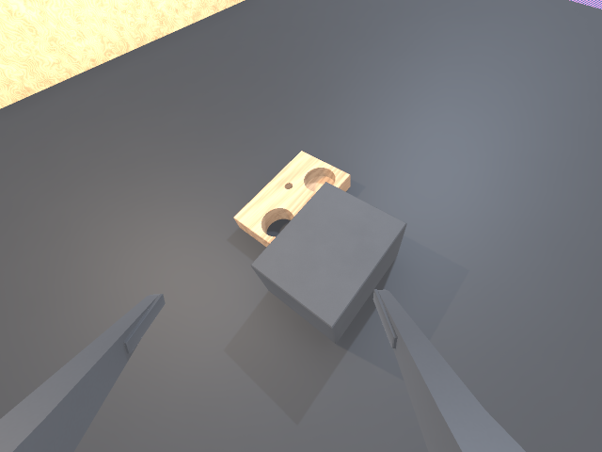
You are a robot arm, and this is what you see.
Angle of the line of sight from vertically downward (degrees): 33
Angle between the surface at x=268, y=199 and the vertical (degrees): 90
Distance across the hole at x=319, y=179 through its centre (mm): 35
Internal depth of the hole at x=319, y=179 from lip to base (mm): 15
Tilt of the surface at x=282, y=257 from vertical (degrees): 90
